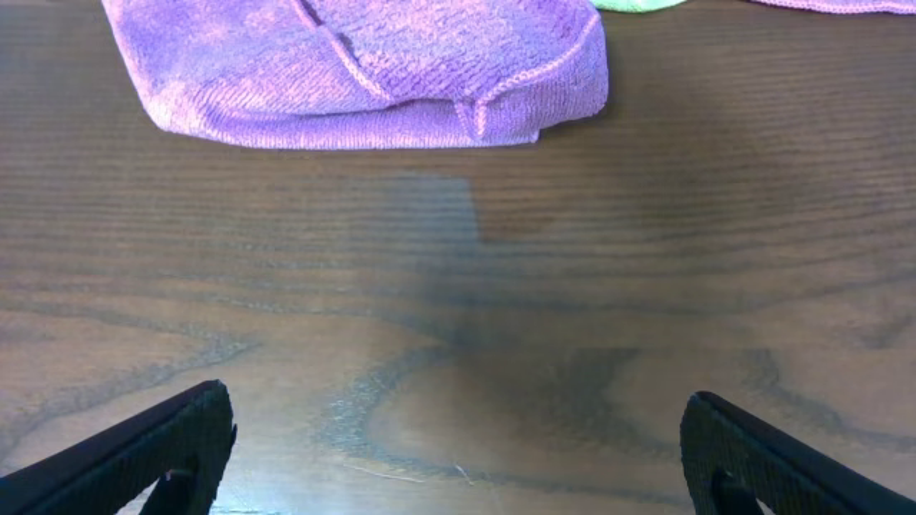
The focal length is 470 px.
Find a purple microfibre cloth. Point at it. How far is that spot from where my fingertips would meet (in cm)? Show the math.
Where the fingertips would meet: pixel (453, 425), depth ≈ 9.5 cm
Purple microfibre cloth: pixel (265, 73), depth ≈ 19.2 cm
Forward = object depth − fingertip depth = 19.2 − 9.5 = 9.7 cm
Right of the fingertips ≈ -7.8 cm
Down from the fingertips ≈ -11.1 cm
Distance = √(forward² + right² + down²) = √(9.7² + (-7.8)² + (-11.1)²) = 16.7 cm
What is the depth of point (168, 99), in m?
0.205
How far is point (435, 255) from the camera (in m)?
0.204
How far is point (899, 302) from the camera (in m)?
0.196
